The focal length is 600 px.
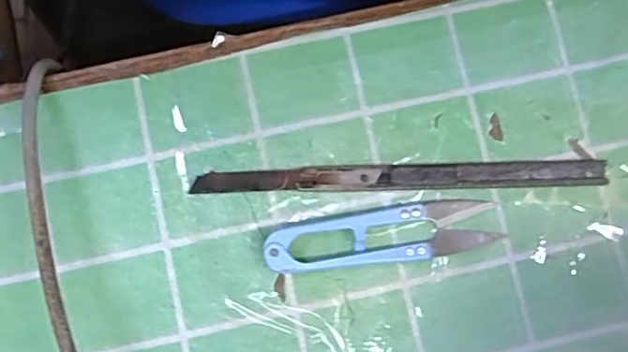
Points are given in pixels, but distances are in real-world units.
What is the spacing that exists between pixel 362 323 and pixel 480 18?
5.86 inches

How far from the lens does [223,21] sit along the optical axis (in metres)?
0.39

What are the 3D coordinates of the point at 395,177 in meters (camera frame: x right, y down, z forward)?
(0.035, 0.001, 0.262)

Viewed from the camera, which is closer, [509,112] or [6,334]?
[6,334]

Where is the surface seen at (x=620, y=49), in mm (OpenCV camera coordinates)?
(143, -59, 281)

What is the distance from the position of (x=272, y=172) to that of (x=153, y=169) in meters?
0.05

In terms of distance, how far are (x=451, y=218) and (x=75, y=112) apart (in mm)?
171

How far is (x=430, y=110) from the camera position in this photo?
27.3 centimetres

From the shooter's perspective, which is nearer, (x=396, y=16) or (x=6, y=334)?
(x=6, y=334)

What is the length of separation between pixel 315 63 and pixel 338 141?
0.124 feet

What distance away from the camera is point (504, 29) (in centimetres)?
28.0

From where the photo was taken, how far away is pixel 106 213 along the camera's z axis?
25.9cm

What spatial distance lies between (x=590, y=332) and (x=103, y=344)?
207 mm

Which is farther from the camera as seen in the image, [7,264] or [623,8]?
[623,8]

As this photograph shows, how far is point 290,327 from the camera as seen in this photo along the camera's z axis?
0.26 m

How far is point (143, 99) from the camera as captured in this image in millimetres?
268

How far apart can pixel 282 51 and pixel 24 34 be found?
842mm

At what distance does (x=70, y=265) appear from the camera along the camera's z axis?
253mm

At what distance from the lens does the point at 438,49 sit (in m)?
0.28

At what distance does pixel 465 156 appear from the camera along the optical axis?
0.887ft

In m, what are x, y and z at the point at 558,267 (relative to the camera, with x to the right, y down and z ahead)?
(0.107, 0.040, 0.265)
